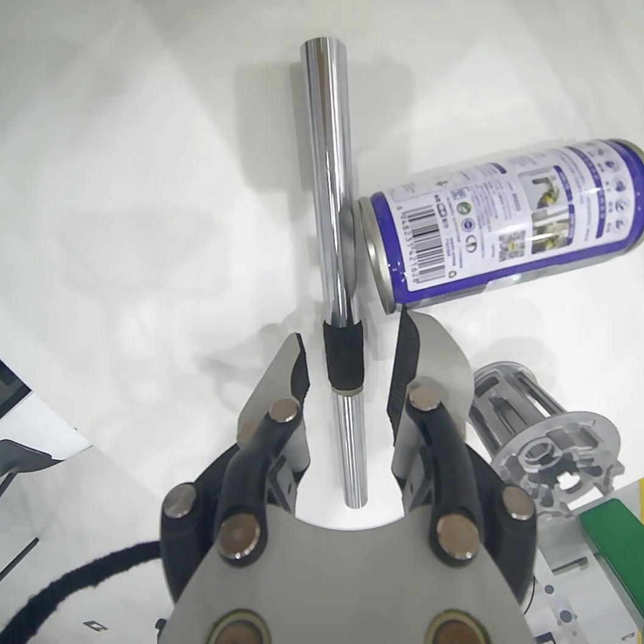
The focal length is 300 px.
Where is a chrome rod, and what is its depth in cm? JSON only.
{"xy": [327, 183], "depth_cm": 11.0}
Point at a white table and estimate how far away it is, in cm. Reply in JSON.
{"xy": [132, 183], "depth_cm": 12.0}
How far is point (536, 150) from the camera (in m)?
0.122
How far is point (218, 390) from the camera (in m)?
0.163
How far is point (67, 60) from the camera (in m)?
0.100
